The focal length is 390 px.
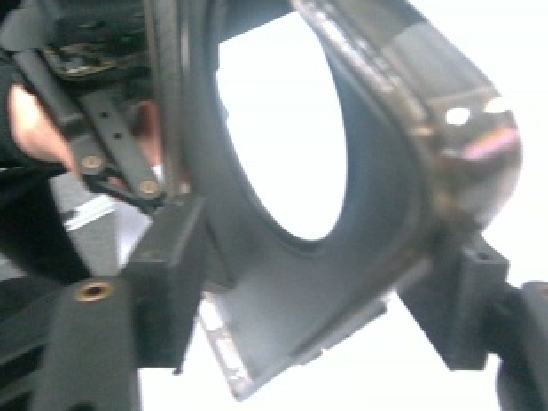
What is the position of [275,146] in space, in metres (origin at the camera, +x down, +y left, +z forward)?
(-0.050, -0.001, 0.324)

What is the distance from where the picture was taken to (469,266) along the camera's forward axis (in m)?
0.07

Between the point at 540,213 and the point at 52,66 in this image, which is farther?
the point at 540,213

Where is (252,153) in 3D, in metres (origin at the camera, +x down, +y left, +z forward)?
(-0.044, 0.018, 0.325)

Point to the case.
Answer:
(385, 169)

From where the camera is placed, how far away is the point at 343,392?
199 mm

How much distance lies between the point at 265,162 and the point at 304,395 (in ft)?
0.58

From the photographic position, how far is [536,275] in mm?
211

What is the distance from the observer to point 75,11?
0.14 m

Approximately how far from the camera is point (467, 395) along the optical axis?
0.607ft

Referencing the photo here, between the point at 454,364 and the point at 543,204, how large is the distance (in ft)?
0.67

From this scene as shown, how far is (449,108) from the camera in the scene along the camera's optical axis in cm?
5.4

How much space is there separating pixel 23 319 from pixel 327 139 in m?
0.27

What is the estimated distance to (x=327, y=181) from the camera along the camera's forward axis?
11.33 inches

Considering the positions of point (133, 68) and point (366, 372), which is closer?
point (133, 68)

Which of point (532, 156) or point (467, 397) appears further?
point (532, 156)

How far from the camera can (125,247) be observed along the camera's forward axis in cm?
29.6
